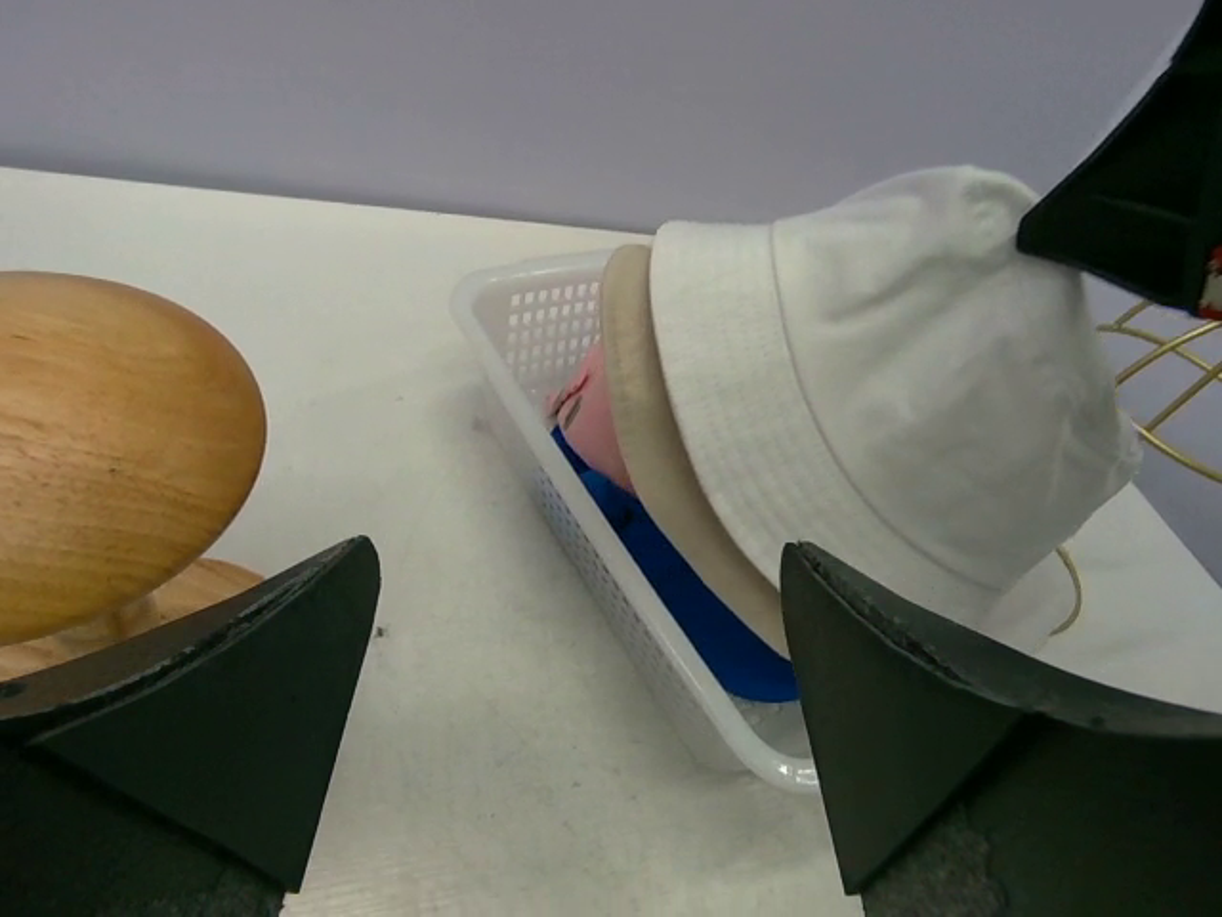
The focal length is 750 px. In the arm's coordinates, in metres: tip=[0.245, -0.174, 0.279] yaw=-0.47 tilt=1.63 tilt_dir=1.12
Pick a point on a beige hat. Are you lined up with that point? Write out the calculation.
Beige hat: at (646, 430)
Spot straight below the gripper: (427, 886)
Offset right in the picture ≈ 0.045 m
Offset up in the picture ≈ 0.132 m
Picture right, in the arm's axes = (cos(yaw), sin(yaw)) = (cos(-0.47), sin(-0.47)) = (0.892, -0.453)
Picture up, in the arm's axes = (-sin(yaw), cos(yaw)) = (0.453, 0.892)
Move = offset right * picture right + offset up * picture up = 0.045 * (0.892, -0.453) + 0.132 * (0.453, 0.892) = (0.100, 0.097) m
Goal = tip + move = (0.245, -0.174) + (0.100, 0.097) = (0.345, -0.077) m
Length of the move = sqrt(0.100^2 + 0.097^2) = 0.139 m
Lined up (within 0.02 m)? 0.139 >= 0.02, so no
